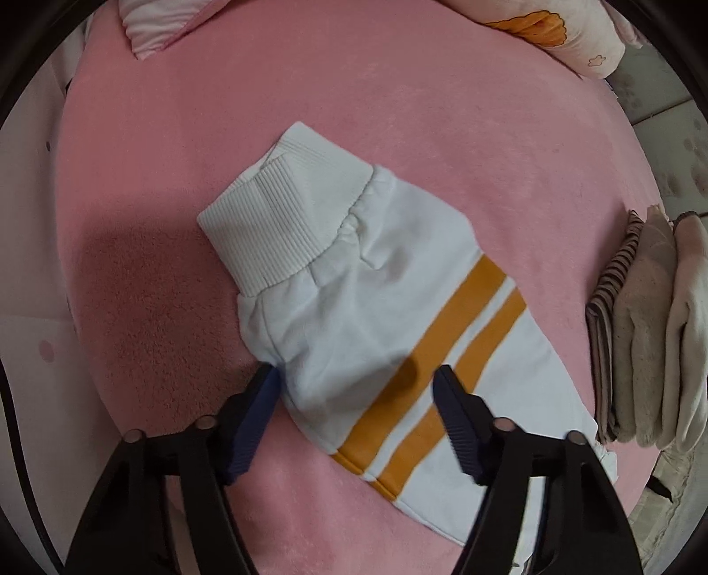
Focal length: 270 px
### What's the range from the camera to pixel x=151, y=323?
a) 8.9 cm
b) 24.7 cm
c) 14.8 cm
a

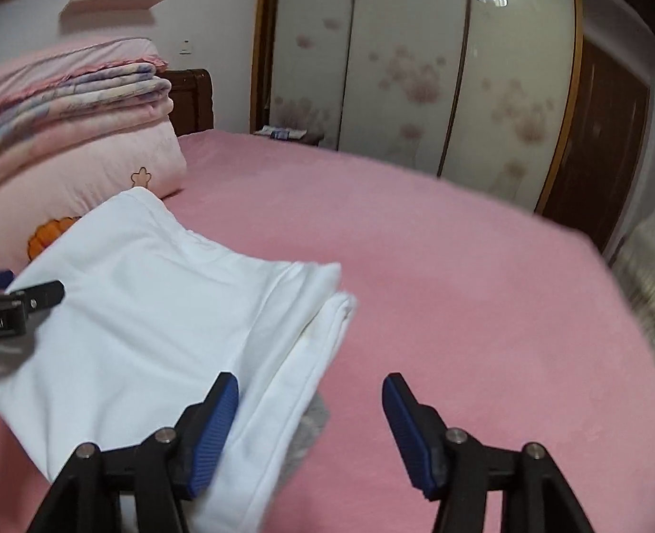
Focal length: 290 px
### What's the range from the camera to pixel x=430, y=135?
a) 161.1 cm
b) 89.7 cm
a

